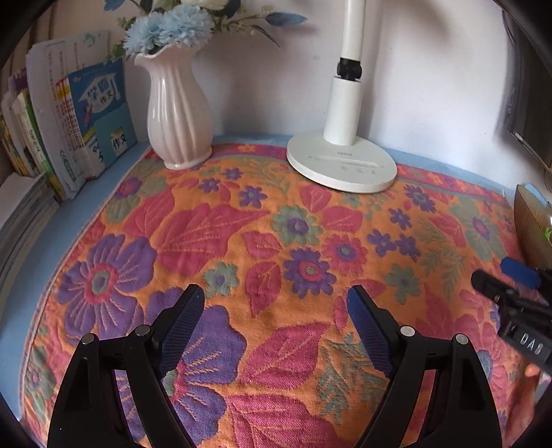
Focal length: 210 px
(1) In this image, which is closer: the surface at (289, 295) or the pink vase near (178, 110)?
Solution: surface at (289, 295)
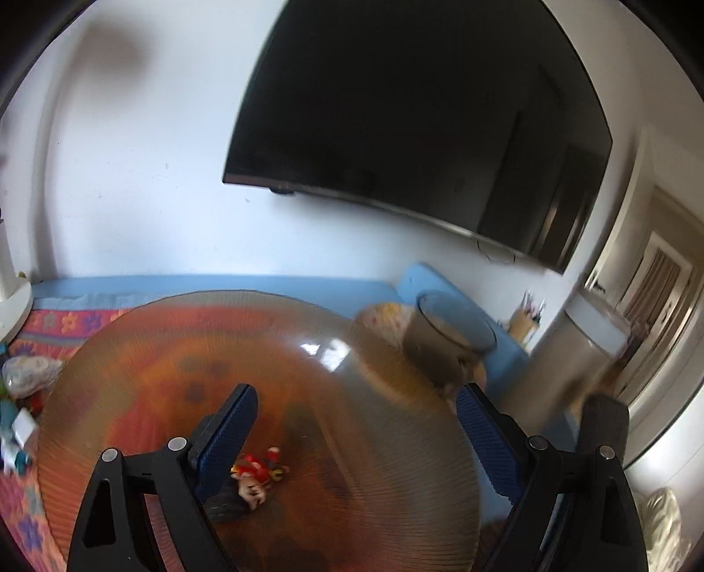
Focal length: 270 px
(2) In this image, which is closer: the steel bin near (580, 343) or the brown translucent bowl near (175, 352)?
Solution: steel bin
